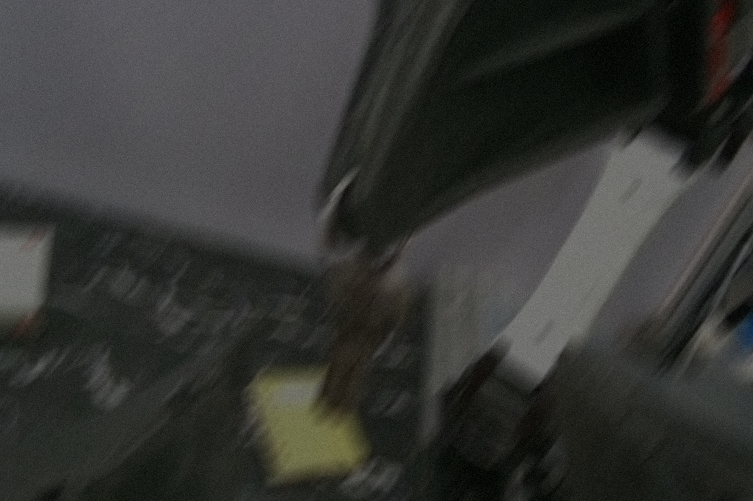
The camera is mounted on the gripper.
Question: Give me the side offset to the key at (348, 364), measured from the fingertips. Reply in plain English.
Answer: The arm's lateral step to align the jaws with the key at (348, 364) is 1.0 centimeters to the left.

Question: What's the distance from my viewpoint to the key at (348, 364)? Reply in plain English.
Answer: In camera coordinates, the key at (348, 364) has a depth of 14.6 centimeters.

